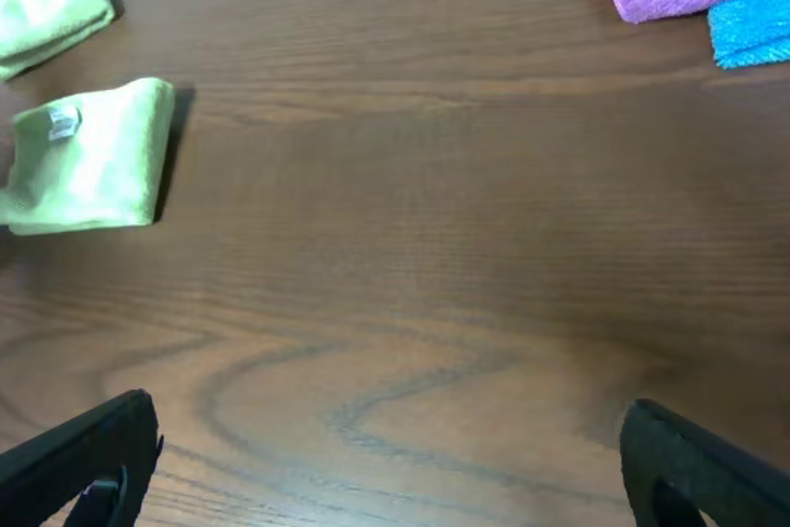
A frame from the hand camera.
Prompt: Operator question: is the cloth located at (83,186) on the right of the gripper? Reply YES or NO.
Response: NO

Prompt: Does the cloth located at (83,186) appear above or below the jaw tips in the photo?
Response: above

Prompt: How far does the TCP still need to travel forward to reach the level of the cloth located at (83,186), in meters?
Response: 0.286 m

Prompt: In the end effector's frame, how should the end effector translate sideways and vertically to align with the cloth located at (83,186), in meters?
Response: left 0.237 m and down 0.031 m

